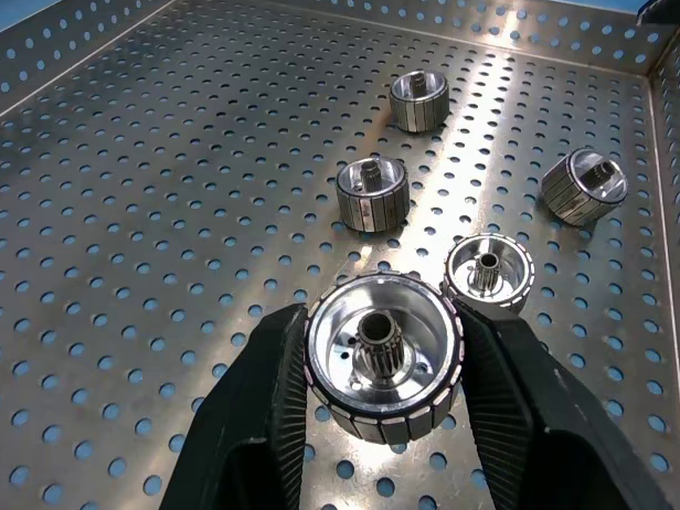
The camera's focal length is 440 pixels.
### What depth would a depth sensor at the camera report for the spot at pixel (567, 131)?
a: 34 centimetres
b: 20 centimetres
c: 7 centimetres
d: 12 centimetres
a

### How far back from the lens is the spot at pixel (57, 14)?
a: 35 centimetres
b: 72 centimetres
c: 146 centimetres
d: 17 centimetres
a

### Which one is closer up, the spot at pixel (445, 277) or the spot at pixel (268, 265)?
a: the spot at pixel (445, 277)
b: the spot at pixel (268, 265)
a

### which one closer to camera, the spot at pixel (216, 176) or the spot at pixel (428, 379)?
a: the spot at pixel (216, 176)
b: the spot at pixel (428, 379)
b

